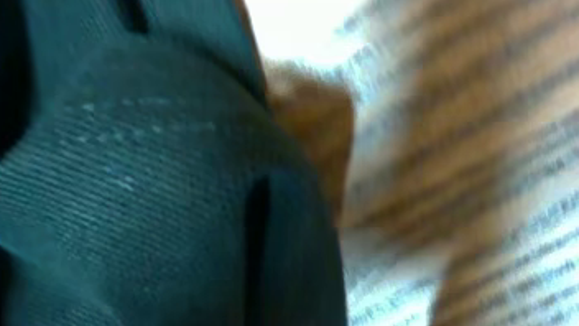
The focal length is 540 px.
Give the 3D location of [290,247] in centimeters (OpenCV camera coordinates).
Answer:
(0.0, 1.4, 8.5)

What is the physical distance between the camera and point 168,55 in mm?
82

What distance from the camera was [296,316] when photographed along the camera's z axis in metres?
0.090

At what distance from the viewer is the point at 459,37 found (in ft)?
0.261

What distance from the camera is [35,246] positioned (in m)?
0.085

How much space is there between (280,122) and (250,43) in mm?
13

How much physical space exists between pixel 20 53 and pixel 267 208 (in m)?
0.047

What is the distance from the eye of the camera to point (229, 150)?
7.6 cm

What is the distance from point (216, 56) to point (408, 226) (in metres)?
0.042

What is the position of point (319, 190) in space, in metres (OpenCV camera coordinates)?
(0.005, 0.004, 0.086)

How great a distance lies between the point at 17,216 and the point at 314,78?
0.167ft

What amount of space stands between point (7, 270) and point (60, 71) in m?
0.037

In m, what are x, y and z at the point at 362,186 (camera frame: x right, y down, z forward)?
(0.012, 0.004, 0.090)

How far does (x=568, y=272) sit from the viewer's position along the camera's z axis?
8.7 centimetres

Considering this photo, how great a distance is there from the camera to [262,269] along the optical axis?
8.5 centimetres

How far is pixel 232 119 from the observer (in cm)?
7.7

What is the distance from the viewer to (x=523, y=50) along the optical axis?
0.078 m

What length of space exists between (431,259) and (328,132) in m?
0.029
